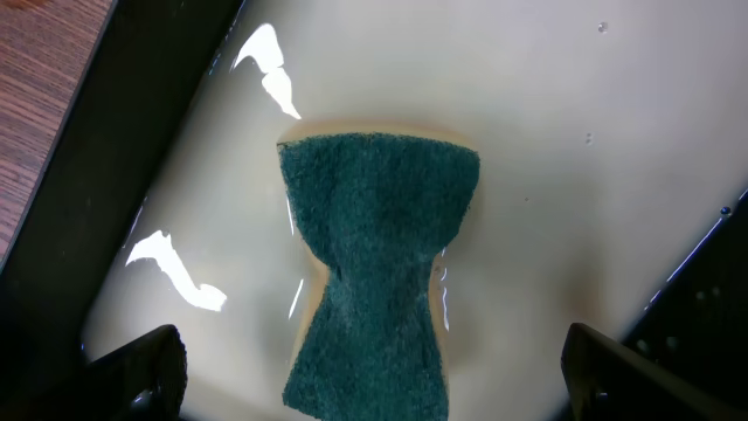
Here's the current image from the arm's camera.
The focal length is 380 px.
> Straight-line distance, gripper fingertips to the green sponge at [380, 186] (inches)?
about 1.7 in
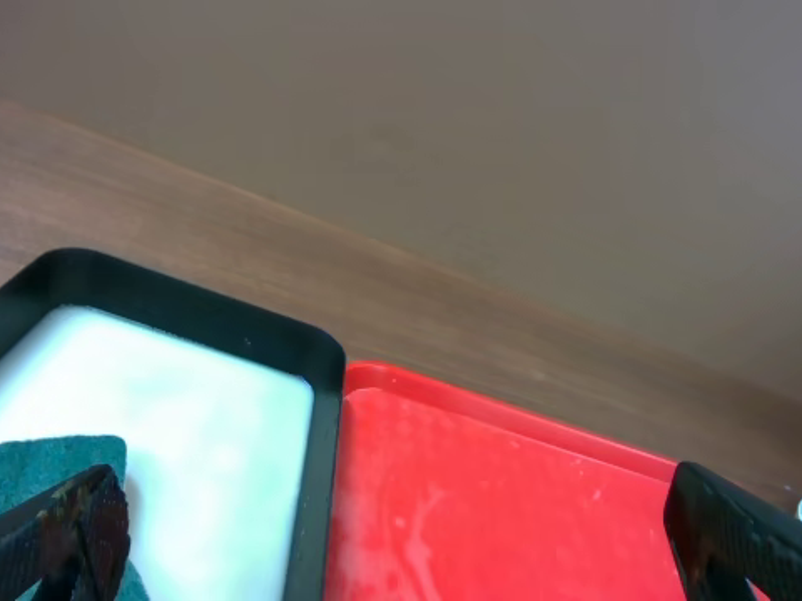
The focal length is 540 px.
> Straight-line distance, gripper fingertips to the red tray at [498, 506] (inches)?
about 11.1 in
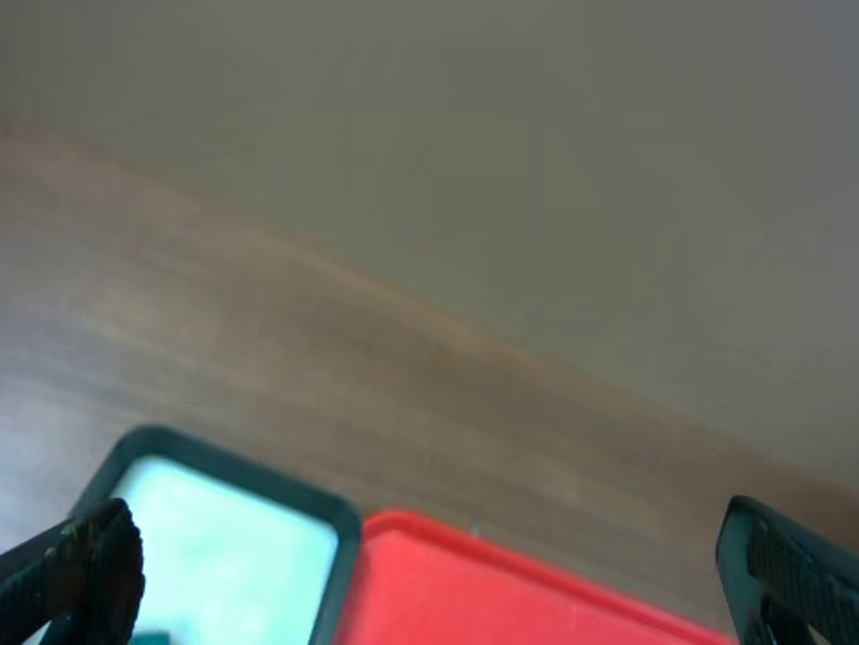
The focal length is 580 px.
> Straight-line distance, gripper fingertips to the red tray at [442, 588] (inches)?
about 16.4 in
